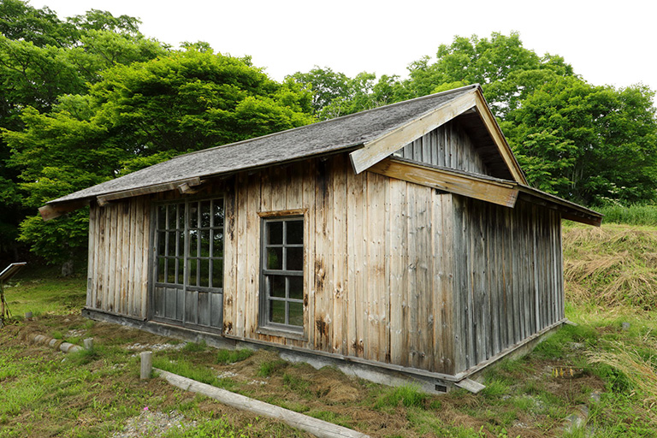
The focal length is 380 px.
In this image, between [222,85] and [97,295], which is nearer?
[97,295]

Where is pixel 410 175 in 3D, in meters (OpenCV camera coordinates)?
(1.02, -0.54, 4.77)

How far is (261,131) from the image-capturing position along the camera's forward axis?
16.1m

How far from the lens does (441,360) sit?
4.45 m

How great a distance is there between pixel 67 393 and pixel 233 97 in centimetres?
1354

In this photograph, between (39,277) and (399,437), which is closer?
(399,437)

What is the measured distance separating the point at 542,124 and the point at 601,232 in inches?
334

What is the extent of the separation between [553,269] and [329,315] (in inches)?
198

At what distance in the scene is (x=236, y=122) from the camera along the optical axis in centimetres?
1557

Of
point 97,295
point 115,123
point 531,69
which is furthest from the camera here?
point 531,69

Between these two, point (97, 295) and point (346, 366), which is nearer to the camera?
point (346, 366)

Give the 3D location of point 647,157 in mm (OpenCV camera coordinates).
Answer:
(15398, -2956, 18500)

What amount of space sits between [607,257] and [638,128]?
11.2 m

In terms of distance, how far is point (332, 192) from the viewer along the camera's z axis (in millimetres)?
5543

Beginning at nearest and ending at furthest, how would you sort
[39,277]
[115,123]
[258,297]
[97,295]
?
[258,297], [97,295], [115,123], [39,277]

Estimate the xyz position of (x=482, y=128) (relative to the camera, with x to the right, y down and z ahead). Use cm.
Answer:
(294, -172, 729)

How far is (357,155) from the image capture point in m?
4.41

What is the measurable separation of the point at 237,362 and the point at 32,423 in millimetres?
2547

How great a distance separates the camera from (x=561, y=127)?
1833 centimetres

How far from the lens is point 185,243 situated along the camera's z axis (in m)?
7.47

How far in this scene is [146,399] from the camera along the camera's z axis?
4.39 meters

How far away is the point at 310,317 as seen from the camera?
18.5 feet

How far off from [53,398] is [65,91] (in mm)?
18481
